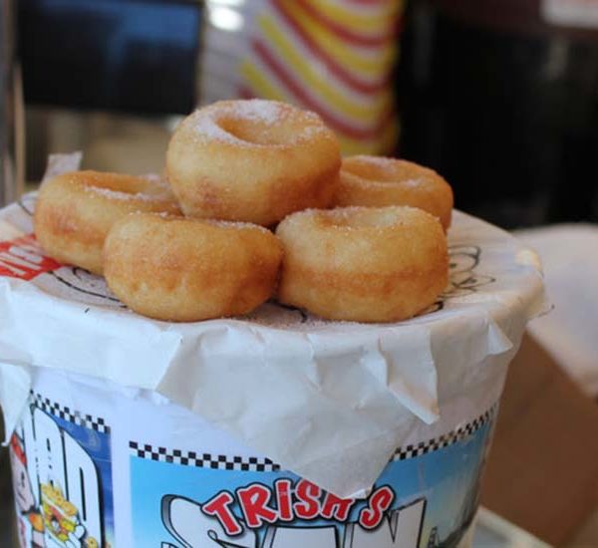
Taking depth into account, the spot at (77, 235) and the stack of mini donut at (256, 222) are 55 millimeters apart.
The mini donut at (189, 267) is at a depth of 380 millimeters.
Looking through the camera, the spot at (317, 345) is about 368 millimeters away.
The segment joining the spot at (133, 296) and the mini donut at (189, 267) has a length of 19 millimeters.
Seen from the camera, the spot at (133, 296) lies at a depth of 385 millimeters.
